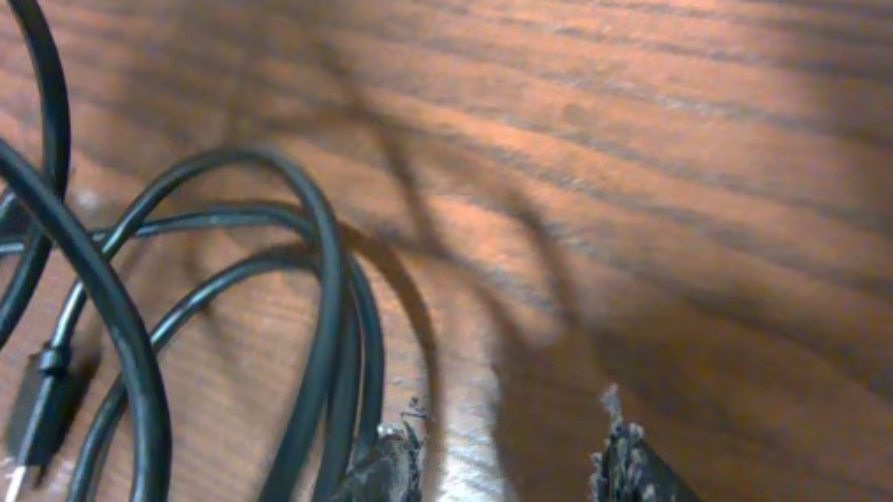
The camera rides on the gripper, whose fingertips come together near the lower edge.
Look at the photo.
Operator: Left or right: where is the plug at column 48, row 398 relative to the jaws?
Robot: left
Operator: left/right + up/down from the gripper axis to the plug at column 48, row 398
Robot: 124 millimeters to the left; 23 millimeters down
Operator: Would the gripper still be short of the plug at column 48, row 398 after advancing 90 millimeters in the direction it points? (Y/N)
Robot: N
